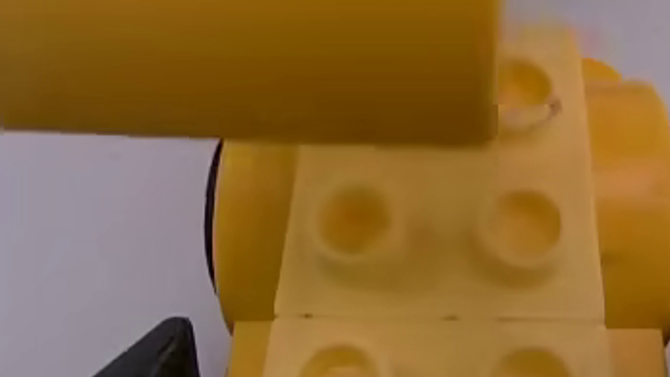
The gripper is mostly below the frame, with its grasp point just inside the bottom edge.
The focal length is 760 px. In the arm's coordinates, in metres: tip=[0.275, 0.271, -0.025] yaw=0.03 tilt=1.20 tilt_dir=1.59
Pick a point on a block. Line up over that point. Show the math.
Block: pixel (412, 232)
Where the gripper would land: (444, 360)
Gap right in the picture ≈ -0.004 m
Gap up in the picture ≈ -0.003 m
Picture right, in the arm's axes = (cos(yaw), sin(yaw)) = (cos(0.03), sin(0.03)) = (1.000, 0.030)
Picture up, in the arm's axes = (-sin(yaw), cos(yaw)) = (-0.030, 1.000)
Move = gap right * picture right + gap up * picture up = -0.004 * (1.000, 0.030) + (-0.003) * (-0.030, 1.000) = (-0.004, -0.003) m
Goal = tip + move = (0.275, 0.271) + (-0.004, -0.003) = (0.271, 0.268) m
Length of the move = sqrt((-0.004)^2 + (-0.003)^2) = 0.005 m
Lined up before moving (within 0.02 m)? 0.005 < 0.02, so yes
